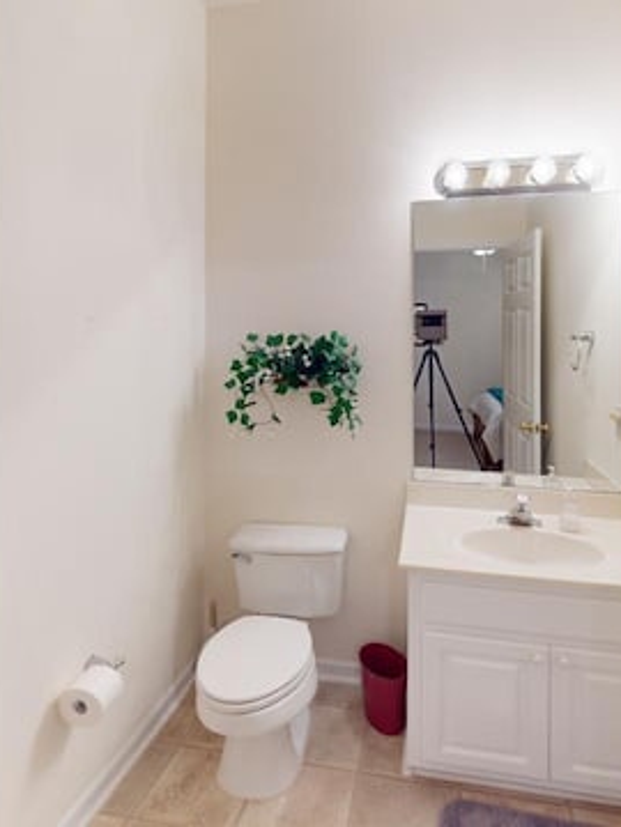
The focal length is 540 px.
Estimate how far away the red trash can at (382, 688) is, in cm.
207.6
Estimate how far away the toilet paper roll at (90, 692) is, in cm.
149.6
